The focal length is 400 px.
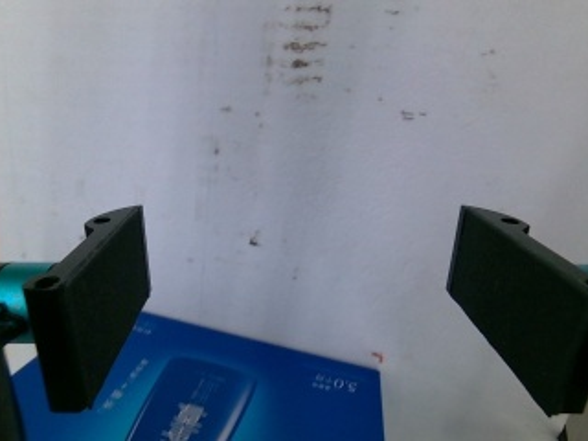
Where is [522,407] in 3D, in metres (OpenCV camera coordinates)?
(0.178, 0.146, 0.323)

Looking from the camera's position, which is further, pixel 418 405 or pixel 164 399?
pixel 418 405

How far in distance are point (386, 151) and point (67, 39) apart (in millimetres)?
253

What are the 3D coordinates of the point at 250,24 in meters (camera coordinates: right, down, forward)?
(-0.030, -0.134, 0.270)

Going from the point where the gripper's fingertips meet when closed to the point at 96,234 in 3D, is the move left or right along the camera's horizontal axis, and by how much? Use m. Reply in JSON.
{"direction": "left", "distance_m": 0.045}

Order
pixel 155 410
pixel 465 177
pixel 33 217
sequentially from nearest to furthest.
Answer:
pixel 155 410 < pixel 465 177 < pixel 33 217

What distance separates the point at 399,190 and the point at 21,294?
9.97 inches

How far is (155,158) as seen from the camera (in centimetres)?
30.7

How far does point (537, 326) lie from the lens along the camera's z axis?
0.080 meters

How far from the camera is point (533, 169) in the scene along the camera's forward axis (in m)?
0.274

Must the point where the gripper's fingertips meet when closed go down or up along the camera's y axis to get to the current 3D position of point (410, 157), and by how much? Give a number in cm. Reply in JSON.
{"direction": "up", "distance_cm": 5.1}

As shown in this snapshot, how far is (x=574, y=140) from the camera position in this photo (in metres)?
0.266

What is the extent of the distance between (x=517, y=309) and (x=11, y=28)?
1.235ft

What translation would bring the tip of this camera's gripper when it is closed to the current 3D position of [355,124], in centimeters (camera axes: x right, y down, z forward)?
(4.1, -7.4, 16.6)

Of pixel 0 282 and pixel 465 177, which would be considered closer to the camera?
pixel 0 282

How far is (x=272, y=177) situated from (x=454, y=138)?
0.418 ft

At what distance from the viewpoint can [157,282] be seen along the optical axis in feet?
1.110

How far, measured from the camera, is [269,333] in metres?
0.336

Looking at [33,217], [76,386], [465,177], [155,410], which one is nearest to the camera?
[76,386]

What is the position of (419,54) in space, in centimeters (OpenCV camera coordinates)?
(8.1, -10.7, 26.3)

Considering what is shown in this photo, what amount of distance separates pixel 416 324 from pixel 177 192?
8.41 inches

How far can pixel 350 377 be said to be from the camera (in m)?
0.319

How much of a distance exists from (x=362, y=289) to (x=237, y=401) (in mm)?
124

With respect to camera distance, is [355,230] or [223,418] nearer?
[223,418]

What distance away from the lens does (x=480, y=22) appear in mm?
254

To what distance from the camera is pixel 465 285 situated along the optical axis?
0.106 metres

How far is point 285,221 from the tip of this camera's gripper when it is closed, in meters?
0.193
